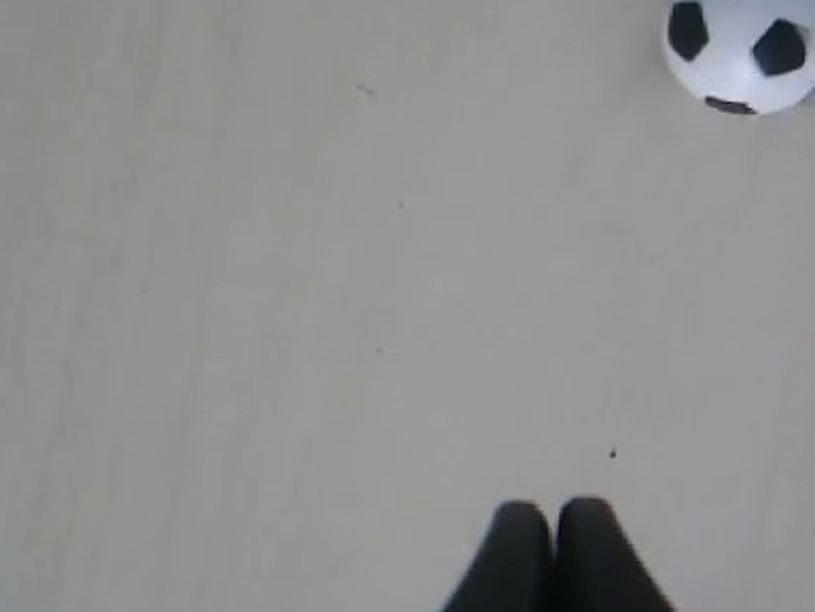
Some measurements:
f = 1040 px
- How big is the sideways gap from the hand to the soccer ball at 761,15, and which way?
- right by 36 millimeters
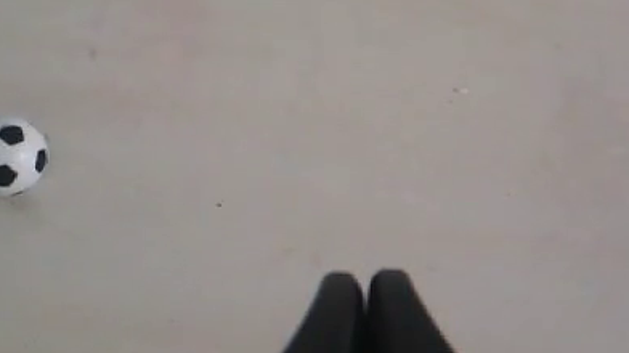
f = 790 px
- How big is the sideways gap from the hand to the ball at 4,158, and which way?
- left by 150 millimeters
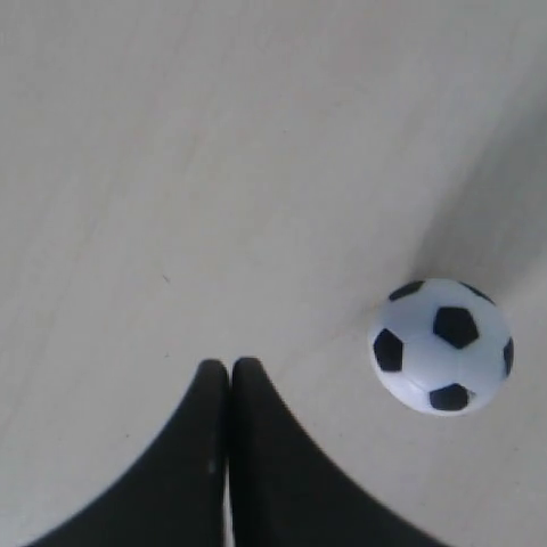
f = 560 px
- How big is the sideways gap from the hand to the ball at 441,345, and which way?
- right by 50 millimeters
